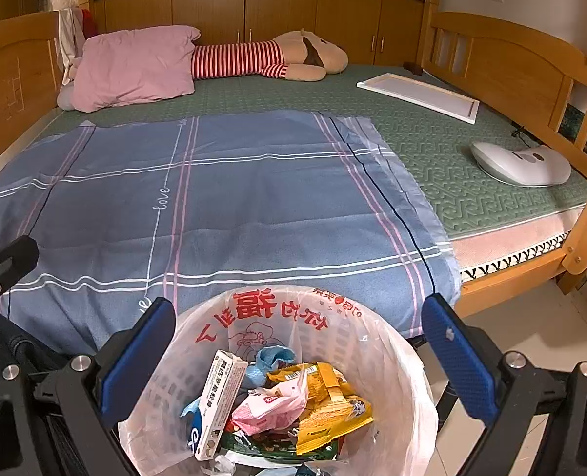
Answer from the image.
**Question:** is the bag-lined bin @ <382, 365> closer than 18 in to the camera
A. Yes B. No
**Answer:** A

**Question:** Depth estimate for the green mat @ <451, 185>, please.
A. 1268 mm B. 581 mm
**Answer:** B

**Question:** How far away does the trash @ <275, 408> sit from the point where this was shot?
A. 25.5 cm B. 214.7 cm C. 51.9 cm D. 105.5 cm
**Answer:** A

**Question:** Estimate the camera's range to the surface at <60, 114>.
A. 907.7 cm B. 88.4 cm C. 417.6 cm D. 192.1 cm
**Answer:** B

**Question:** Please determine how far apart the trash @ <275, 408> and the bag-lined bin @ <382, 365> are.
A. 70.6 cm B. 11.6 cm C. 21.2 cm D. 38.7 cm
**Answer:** B

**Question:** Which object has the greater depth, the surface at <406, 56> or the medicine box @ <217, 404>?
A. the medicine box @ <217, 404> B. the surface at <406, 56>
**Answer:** B

